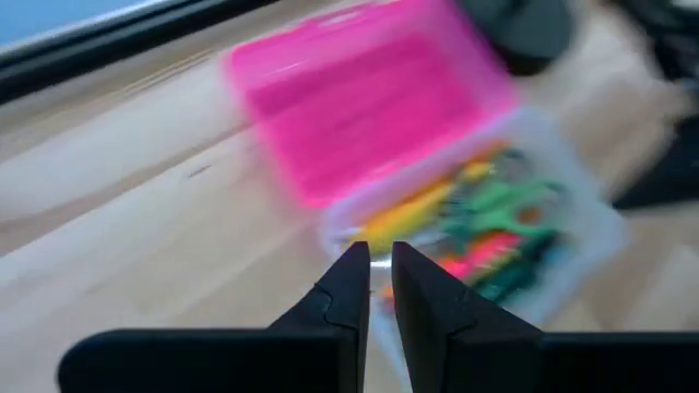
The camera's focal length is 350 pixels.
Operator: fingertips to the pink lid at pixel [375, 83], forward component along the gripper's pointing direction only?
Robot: 23.1 centimetres
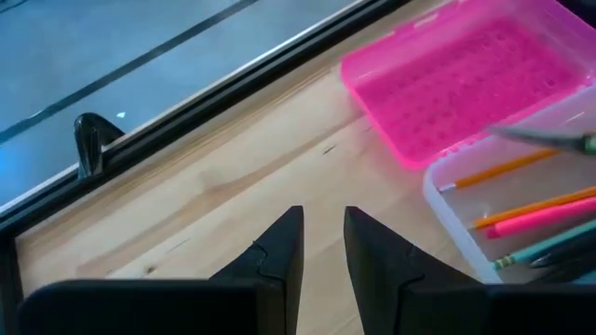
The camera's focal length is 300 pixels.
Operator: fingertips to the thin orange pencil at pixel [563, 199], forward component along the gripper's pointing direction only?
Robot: 12.0 centimetres
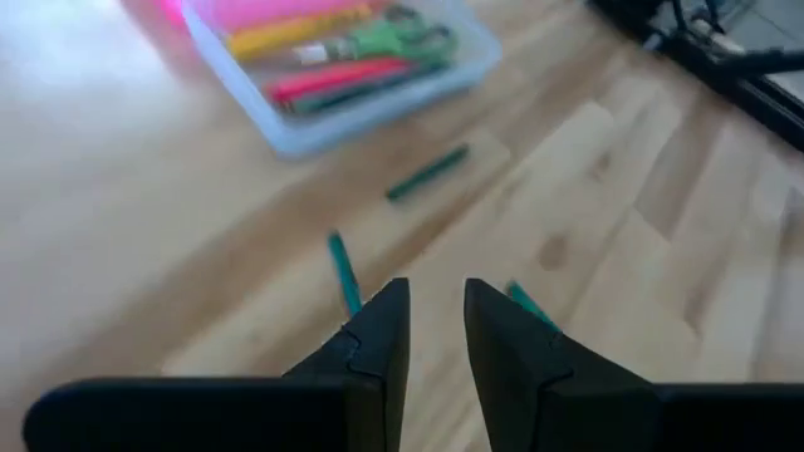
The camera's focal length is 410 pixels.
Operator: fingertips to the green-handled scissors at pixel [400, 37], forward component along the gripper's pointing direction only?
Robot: 28.8 centimetres
